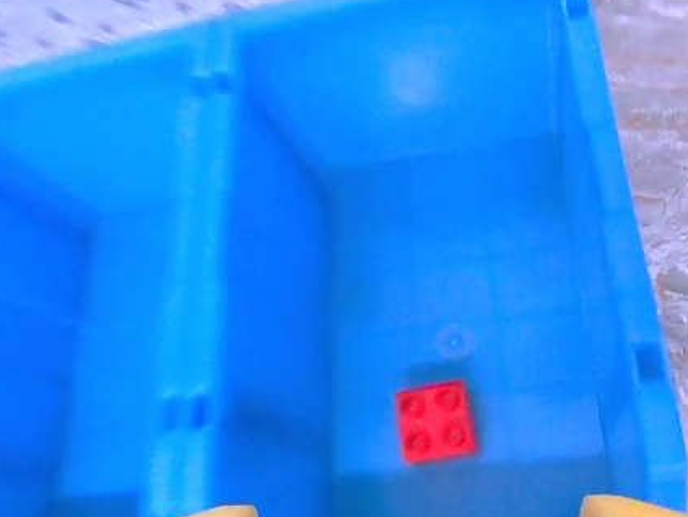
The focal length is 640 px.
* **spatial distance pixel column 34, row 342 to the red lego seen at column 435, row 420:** 212 millimeters
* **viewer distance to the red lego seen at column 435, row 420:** 272 millimeters
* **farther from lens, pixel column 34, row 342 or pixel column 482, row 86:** pixel column 34, row 342
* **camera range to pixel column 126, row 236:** 396 millimeters
